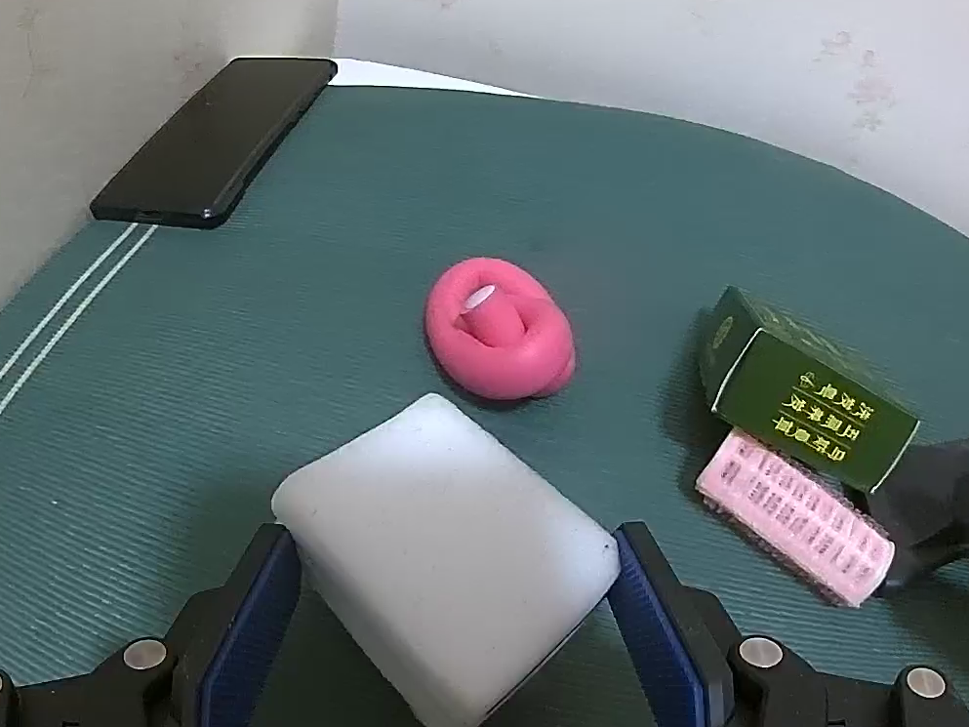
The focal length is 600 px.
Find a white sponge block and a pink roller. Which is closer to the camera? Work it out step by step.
White sponge block: at (445, 554), depth ≈ 10.5 cm
Pink roller: at (500, 335), depth ≈ 17.9 cm
Depths: 10.5 < 17.9
Closer to the camera: white sponge block
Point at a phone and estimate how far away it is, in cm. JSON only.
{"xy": [196, 167], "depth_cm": 25.2}
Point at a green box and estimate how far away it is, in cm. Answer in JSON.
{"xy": [782, 383], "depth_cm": 15.9}
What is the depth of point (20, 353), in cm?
18.3
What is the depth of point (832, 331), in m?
0.232
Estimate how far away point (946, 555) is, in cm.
15.6
